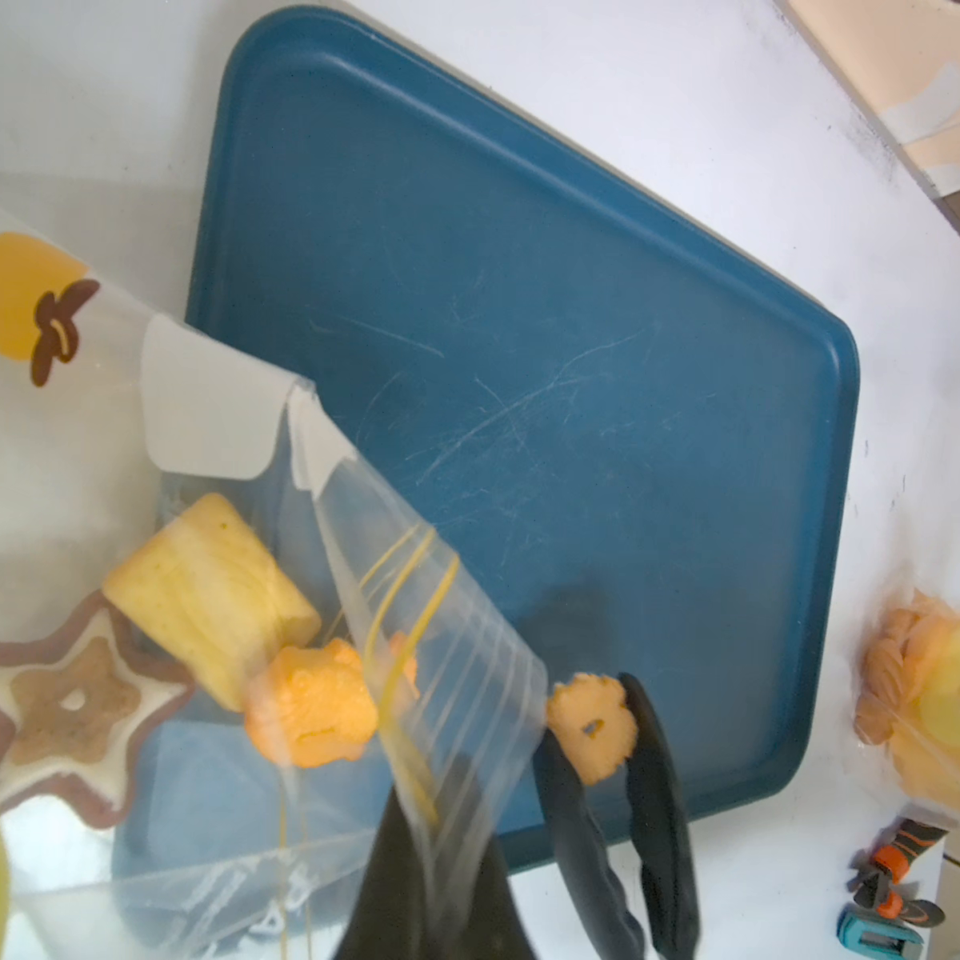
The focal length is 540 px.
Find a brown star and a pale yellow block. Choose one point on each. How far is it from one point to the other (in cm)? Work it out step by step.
Brown star: pixel (68, 698), depth ≈ 14.2 cm
Pale yellow block: pixel (196, 602), depth ≈ 14.2 cm
Difference across the image ≈ 4.1 cm
Depth difference = 14.2 - 14.2 = 0.0 cm
Total distance = √(difference across the image² + depth difference²) = √(4.1² + 0.0²) = 4.1 cm
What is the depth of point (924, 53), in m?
0.332
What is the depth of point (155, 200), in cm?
14.8
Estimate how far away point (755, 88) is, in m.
0.283
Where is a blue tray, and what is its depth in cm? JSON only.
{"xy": [591, 388], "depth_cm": 22.9}
